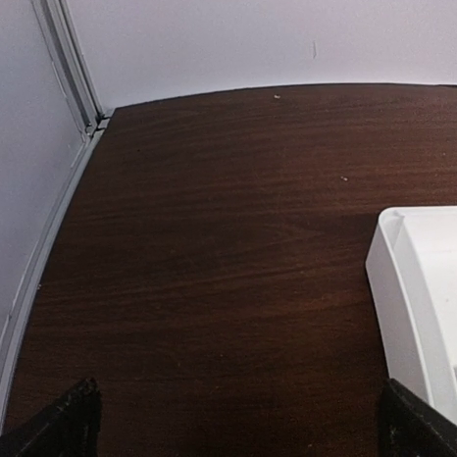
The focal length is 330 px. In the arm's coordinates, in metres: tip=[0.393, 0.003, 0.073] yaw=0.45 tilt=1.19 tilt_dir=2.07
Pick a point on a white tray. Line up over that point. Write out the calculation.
White tray: pixel (455, 271)
Going straight down, the gripper lands at: (254, 431)
Error right in the image ≈ 0.131 m
Error up in the image ≈ 0.080 m
Image right, in the arm's axes = (cos(yaw), sin(yaw)) = (cos(0.45), sin(0.45)) = (0.900, 0.435)
Image up, in the arm's axes = (-sin(yaw), cos(yaw)) = (-0.435, 0.900)
Move = error right × image right + error up × image up = 0.131 × (0.900, 0.435) + 0.080 × (-0.435, 0.900) = (0.083, 0.129) m
New position = tip + move = (0.393, 0.003) + (0.083, 0.129) = (0.476, 0.132) m
Distance to move = √(0.083² + 0.129²) = 0.153 m
Already lined up (within 0.02 m)? 0.153 ≥ 0.02, so no
